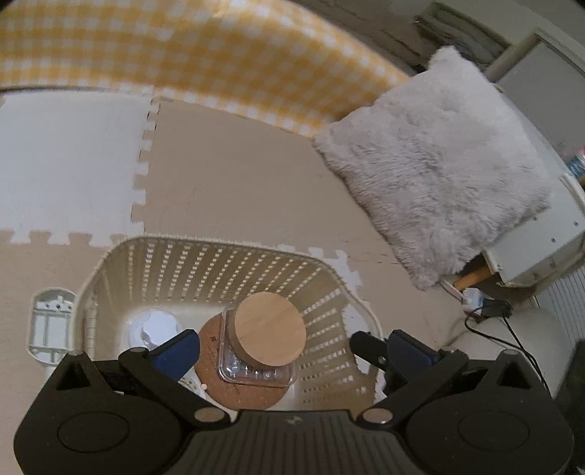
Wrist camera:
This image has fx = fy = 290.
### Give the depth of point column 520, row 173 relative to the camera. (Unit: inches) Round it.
14 in.

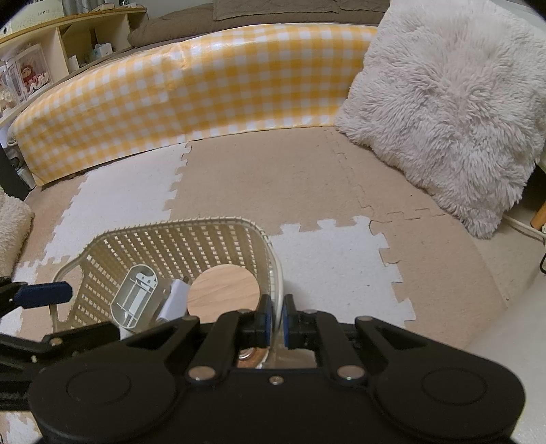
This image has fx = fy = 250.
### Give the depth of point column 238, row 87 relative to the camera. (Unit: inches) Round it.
16 in.

